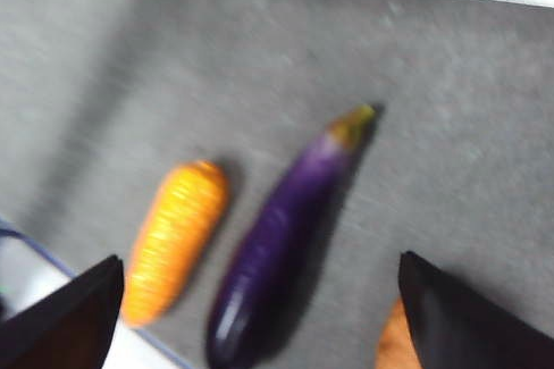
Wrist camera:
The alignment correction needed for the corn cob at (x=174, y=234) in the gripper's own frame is 64 millimetres to the left and 124 millimetres down.
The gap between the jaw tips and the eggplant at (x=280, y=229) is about 203 millimetres.
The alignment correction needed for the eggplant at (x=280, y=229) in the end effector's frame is 12 millimetres to the right and 95 millimetres down.
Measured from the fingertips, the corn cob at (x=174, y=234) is 263 millimetres away.
